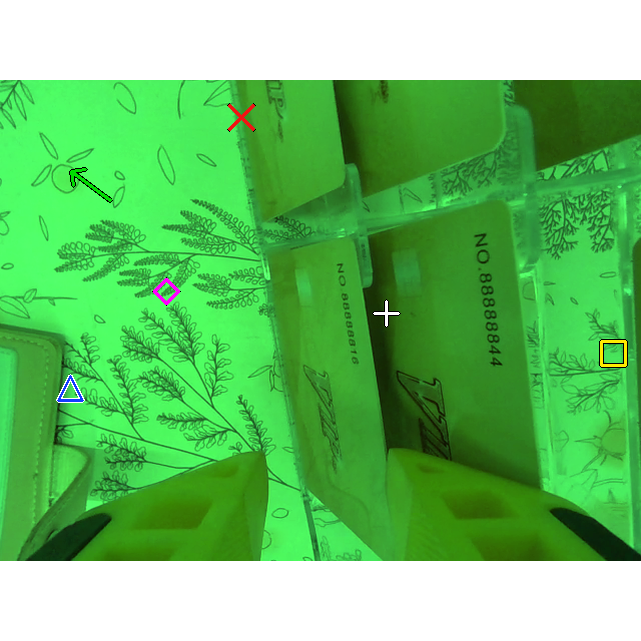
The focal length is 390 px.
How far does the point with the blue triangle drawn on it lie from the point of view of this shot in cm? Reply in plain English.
Depth: 14.2 cm.
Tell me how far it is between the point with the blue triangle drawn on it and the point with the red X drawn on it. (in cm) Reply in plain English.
Just about 11.4 cm.
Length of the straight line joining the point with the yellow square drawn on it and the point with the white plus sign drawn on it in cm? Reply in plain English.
Estimated: 9.9 cm.
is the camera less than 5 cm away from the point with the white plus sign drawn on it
No.
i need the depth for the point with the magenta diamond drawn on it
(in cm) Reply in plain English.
About 13.7 cm from the camera.
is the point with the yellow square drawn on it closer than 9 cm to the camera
No.
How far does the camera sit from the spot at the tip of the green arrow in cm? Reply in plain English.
Roughly 13.1 cm from the viewpoint.
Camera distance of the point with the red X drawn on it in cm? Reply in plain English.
Depth: 12.9 cm.
